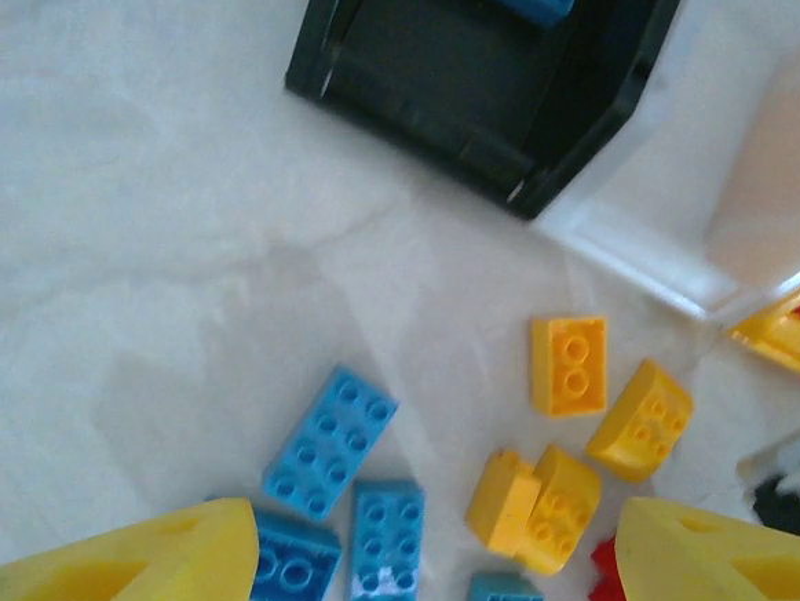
1. Coming at the blue bricks from the side opposite the gripper: is that from the left or right in the image?
left
2. From the camera's view, which side of the blue bricks, left or right, is nearer to the gripper?
right
